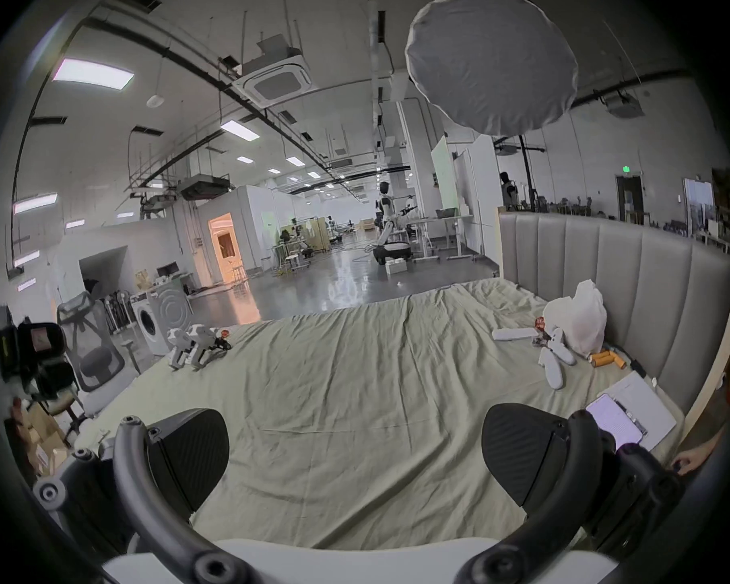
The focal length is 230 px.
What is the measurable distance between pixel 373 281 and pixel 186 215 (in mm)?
6973

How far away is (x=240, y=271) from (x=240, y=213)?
1.892 m

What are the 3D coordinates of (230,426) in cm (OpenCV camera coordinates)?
(-36.2, 36.5, 47.8)

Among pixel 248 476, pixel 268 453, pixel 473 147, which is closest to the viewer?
pixel 248 476

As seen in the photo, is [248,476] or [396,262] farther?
[396,262]

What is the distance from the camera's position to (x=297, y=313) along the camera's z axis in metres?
2.889

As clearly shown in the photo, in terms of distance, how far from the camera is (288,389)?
2.023ft

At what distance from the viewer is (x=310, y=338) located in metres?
0.928

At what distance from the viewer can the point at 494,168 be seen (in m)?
2.140

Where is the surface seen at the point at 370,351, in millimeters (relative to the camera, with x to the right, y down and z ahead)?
(17, 200, 747)

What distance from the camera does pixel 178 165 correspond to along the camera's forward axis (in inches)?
200.93

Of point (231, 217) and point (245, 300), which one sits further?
point (231, 217)

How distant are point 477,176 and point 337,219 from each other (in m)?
5.377

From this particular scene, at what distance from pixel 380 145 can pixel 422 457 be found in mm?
8356

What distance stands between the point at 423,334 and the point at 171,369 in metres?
1.197

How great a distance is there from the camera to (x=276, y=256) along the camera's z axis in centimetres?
689.6

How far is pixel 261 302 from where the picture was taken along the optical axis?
378.3 cm

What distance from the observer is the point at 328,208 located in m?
7.439

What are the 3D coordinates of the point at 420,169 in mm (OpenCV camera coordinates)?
(1460, -3184, 5299)

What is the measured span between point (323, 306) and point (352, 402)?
2.473 m

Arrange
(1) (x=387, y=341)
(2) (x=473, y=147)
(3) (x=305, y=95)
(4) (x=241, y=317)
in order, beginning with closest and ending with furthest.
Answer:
1. (1) (x=387, y=341)
2. (2) (x=473, y=147)
3. (4) (x=241, y=317)
4. (3) (x=305, y=95)

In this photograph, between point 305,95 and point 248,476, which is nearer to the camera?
point 248,476

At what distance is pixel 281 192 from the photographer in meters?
7.049
